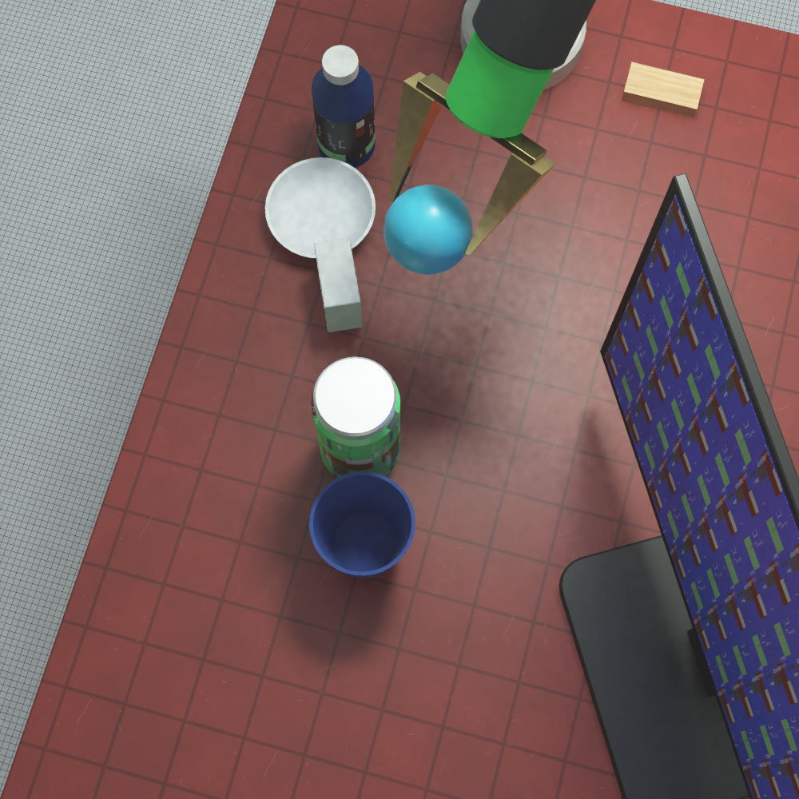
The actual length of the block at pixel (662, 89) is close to 6.9 centimetres.
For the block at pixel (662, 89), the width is 3.7 centimetres.
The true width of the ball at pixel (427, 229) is 6.3 centimetres.
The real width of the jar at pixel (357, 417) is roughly 6.7 centimetres.
